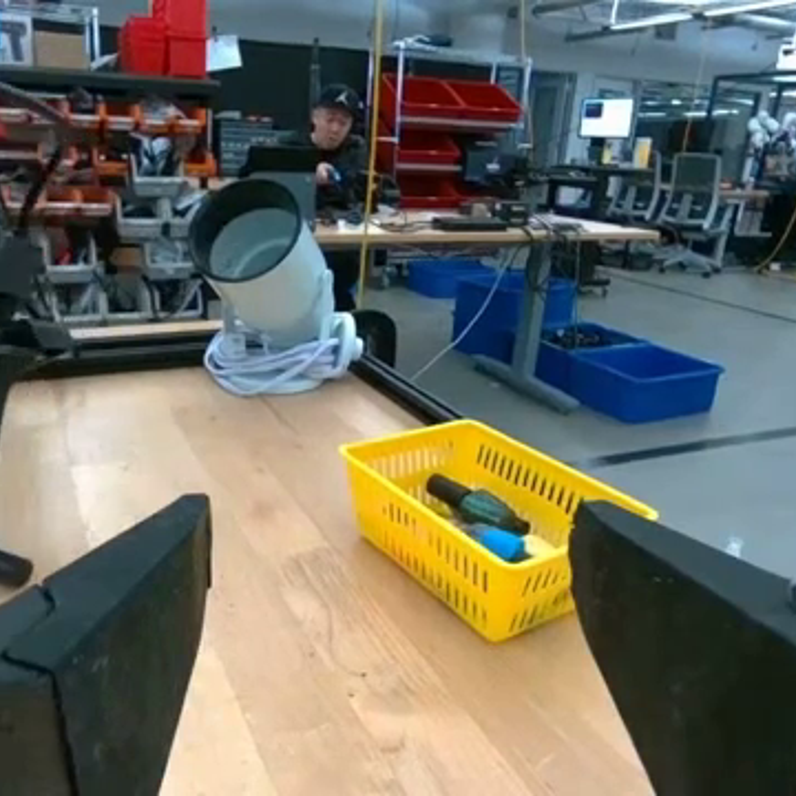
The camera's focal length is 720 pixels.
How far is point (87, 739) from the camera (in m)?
0.06
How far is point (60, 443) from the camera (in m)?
0.56
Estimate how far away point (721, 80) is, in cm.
491.5
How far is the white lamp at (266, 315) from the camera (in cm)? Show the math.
True size ≈ 20.0 cm
Opposite edges: (210, 196), (302, 390)
Apparent size = √((302 - 210)² + (390 - 196)²) = 215 px
Depth = focal length × true size / apparent size = 720 × 20.0 / 215 = 67.0 cm
